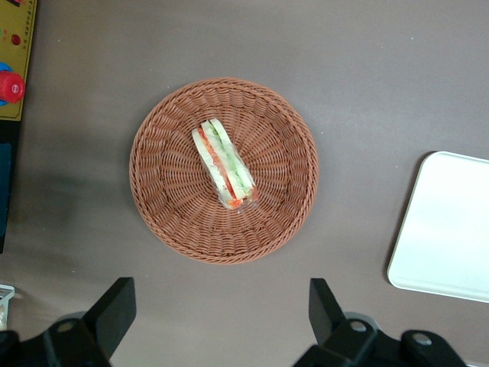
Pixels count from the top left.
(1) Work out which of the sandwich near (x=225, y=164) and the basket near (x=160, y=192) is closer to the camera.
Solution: The sandwich.
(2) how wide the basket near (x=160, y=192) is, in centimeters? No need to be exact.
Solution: The basket near (x=160, y=192): about 29 cm.
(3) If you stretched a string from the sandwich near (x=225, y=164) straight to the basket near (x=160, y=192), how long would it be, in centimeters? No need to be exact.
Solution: That's roughly 15 cm.
